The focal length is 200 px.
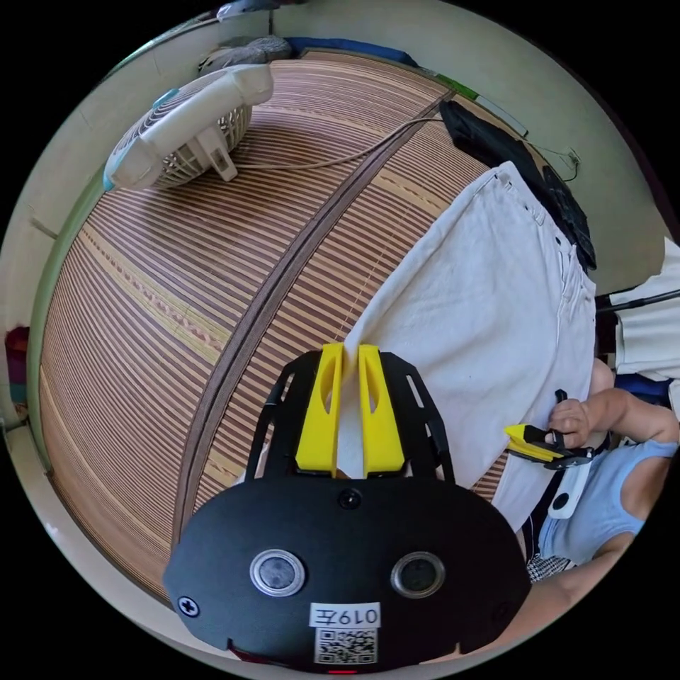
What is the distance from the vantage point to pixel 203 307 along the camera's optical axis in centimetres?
21.0

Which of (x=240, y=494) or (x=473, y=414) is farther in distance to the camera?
(x=473, y=414)

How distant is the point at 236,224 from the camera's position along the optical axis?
223mm

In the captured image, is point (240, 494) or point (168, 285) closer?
point (240, 494)

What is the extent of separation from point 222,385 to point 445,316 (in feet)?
0.912

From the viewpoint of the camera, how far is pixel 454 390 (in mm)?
222

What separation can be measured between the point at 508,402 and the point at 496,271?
0.197m

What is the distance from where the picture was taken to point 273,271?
0.729ft

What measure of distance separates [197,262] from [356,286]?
0.712 ft

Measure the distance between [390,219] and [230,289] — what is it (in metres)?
0.232

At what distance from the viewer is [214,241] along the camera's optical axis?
0.719 ft

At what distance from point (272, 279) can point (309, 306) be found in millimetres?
57

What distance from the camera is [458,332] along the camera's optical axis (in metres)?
0.223

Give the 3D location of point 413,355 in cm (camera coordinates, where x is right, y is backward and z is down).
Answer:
(7.8, -21.7, 1.0)

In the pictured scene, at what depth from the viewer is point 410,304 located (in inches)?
8.80

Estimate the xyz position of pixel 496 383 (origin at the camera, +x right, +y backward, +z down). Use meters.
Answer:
(0.212, -0.227, 0.051)

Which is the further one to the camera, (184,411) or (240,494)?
(184,411)

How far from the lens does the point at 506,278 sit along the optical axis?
242 mm

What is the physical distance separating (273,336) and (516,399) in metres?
0.349

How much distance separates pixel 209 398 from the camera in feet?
0.660

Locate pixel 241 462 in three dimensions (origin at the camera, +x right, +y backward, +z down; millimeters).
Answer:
(-122, -199, 139)
